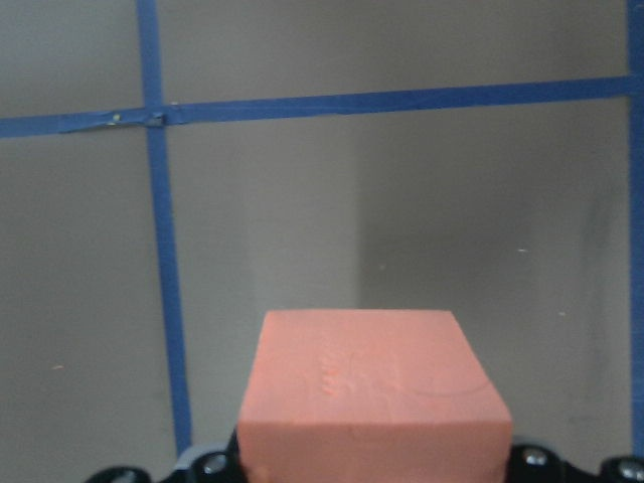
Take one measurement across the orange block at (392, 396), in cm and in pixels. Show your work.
Actual size ~ 6.1 cm
Edges: (245, 396), (499, 396)
Apparent size = 499 - 245 = 254 px
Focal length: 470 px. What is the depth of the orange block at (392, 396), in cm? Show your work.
Distance from the camera = focal length * actual size / apparent size = 470 * 6.1 / 254 = 11.3 cm
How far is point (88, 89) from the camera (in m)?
0.24
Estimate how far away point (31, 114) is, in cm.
24.2
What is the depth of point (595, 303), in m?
0.24
